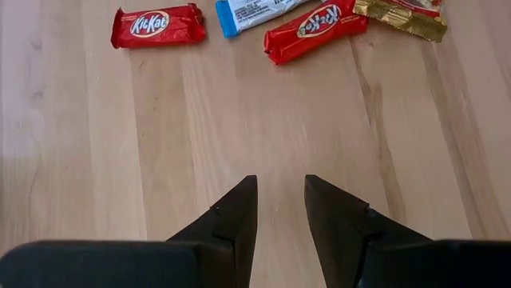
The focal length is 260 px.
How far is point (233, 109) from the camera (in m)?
0.209
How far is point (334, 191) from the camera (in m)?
0.088
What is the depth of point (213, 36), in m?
0.221
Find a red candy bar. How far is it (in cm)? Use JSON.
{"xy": [168, 26], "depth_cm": 21.5}
